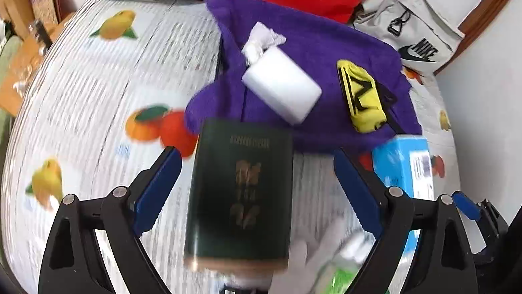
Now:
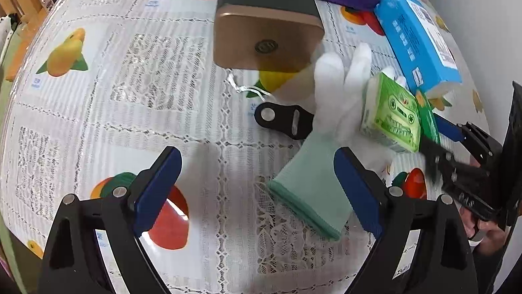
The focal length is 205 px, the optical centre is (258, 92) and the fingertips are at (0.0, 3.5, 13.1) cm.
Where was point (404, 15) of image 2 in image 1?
[399, 178]
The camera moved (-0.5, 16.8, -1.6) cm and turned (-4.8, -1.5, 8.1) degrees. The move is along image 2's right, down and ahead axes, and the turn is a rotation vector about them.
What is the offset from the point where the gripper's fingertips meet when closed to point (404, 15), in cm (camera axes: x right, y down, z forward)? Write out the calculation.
Same point in image 1: (399, 178)
Lens distortion: too large to triangulate
Estimated depth ≈ 21.0 cm
Right of the camera ≈ 19.6 cm
Down from the camera ≈ -10.3 cm
From the fingertips = (right, down, depth) - fingertips = (19.6, -10.3, 21.0) - (0.0, 3.5, 13.1) = (19.6, -13.8, 7.9) cm
Is that point where the fingertips would close? no
